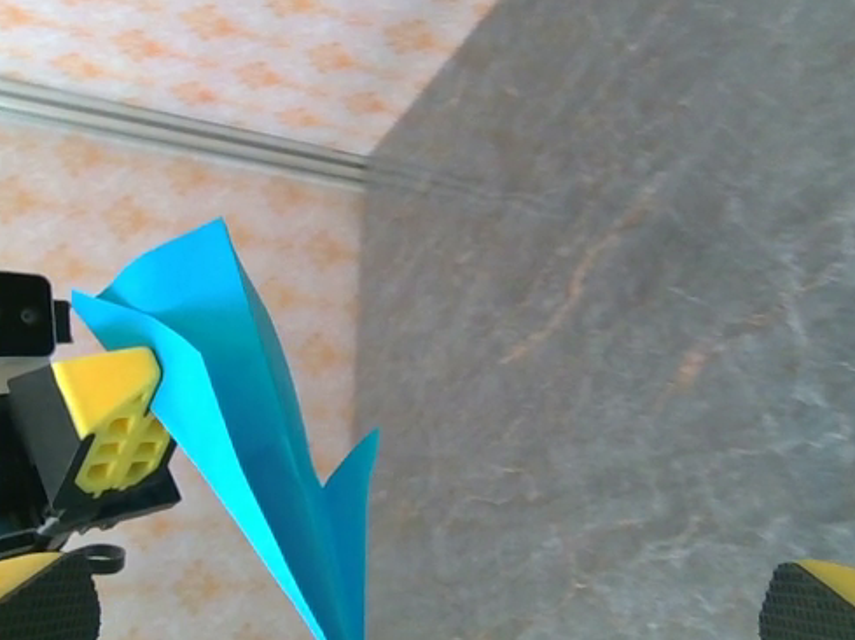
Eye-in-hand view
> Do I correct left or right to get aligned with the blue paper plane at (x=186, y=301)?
left
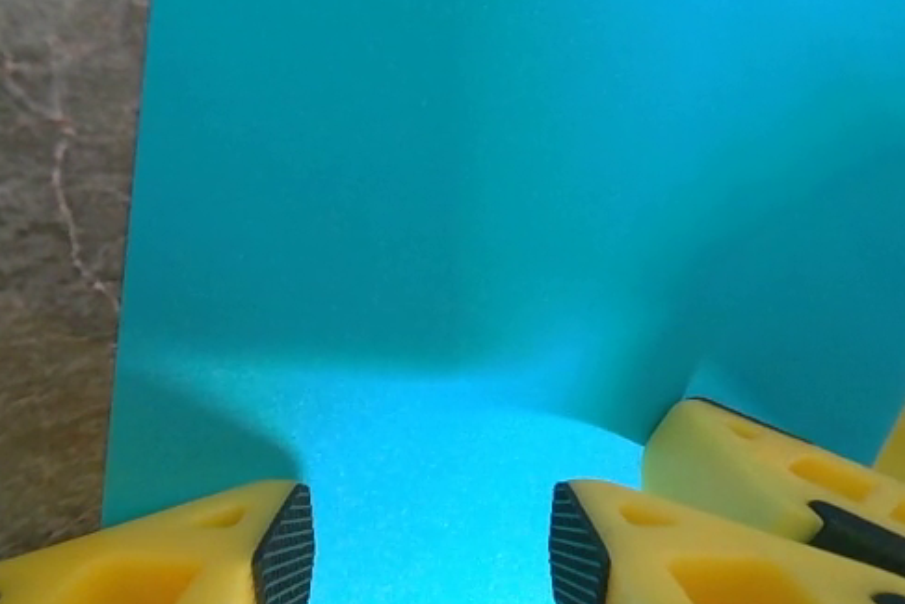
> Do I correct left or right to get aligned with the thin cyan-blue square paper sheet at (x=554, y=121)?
right
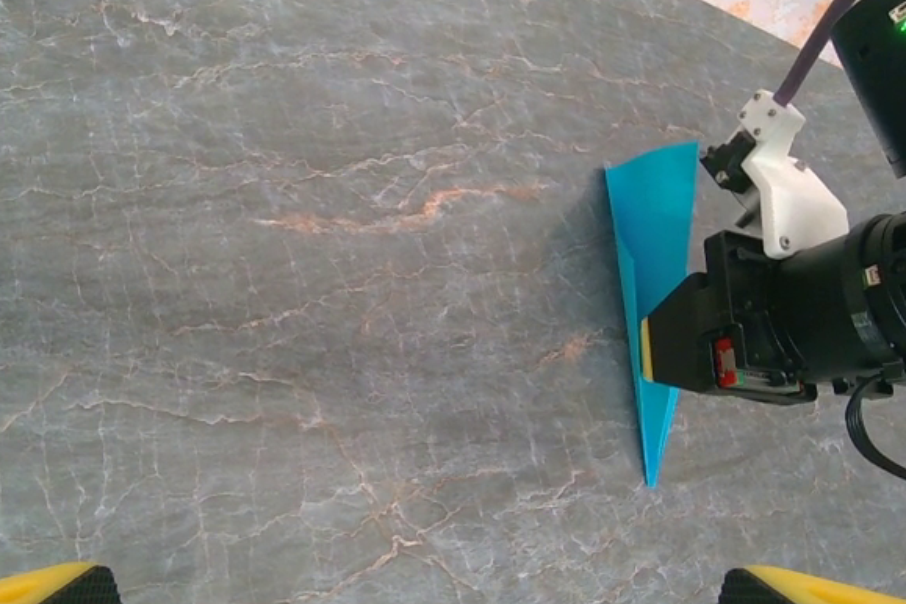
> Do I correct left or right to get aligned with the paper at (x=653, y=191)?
right
